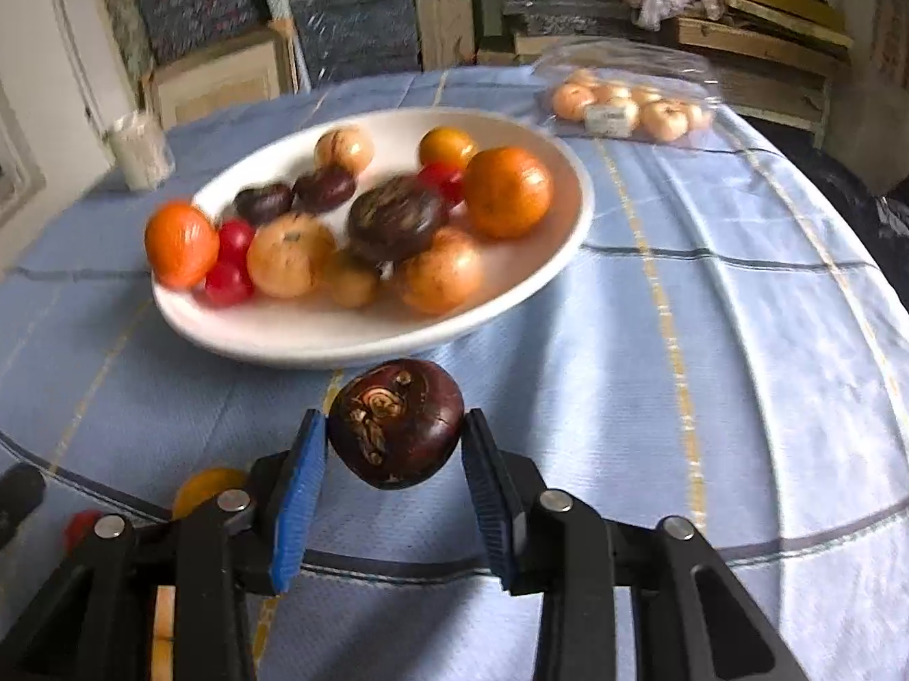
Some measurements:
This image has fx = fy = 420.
quick one: does the dark purple fruit at (x=328, y=187) move right or left to get to the orange fruit at (x=180, y=236)? -> left
Relative to the dark round fruit at (x=393, y=421), is the dark purple fruit at (x=328, y=187) up or down in the image? -> up
To reach where the dark purple fruit at (x=328, y=187) sits, must the dark round fruit at (x=393, y=421) move closer to the camera or farther from the camera? -> farther
From this view, does the dark purple fruit at (x=328, y=187) appear narrower than 8 centimeters? -> yes
If someone dragged the dark round fruit at (x=393, y=421) to the orange fruit at (x=180, y=236), would that drag bring the object closer to the camera or farther from it? -> farther
To bring the orange fruit at (x=180, y=236) to the dark round fruit at (x=393, y=421), should the robot move it toward the left or the right side of the image? -> right
Is the width of the dark round fruit at (x=393, y=421) over 2 centimeters? -> yes
